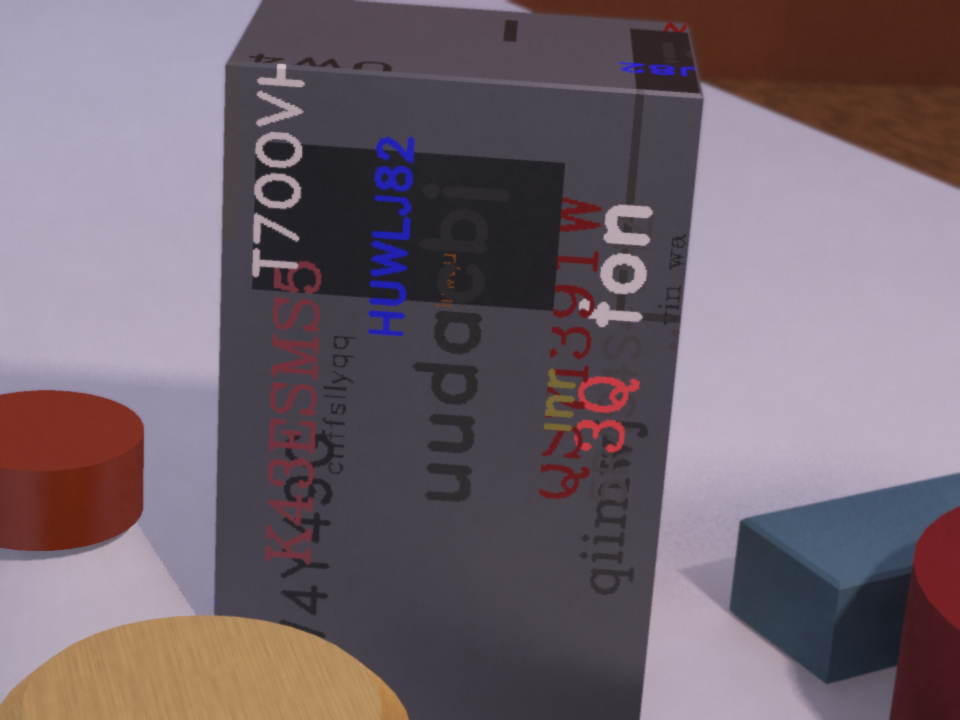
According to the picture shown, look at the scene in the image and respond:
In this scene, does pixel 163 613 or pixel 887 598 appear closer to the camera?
pixel 163 613

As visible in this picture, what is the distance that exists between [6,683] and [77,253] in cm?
50.9

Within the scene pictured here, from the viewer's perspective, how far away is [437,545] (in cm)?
49.7

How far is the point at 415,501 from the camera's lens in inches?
19.43

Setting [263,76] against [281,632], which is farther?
[263,76]

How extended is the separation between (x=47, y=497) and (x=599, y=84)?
176 mm

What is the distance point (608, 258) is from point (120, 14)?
74.4 cm

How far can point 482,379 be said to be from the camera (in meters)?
0.482

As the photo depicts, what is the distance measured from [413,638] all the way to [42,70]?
24.19 inches

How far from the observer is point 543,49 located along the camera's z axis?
484 millimetres

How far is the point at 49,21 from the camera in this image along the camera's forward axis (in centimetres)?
114.3

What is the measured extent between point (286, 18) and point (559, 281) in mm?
86

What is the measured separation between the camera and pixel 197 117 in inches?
39.34

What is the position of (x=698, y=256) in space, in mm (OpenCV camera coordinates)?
(84, -40, 866)

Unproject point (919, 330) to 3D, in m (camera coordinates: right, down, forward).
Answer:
(0.158, -0.011, 0.806)

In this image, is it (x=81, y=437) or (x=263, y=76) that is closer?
(x=81, y=437)

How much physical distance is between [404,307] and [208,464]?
0.202 metres

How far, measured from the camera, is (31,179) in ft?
2.962

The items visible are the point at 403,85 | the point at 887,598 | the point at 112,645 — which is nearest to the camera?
the point at 112,645

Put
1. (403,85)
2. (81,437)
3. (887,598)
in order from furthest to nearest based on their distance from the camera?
(887,598)
(403,85)
(81,437)

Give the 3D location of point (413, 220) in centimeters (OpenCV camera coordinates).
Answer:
(-1.4, -2.9, 46.9)

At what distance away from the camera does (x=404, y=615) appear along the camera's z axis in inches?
19.85

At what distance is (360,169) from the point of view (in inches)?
18.33
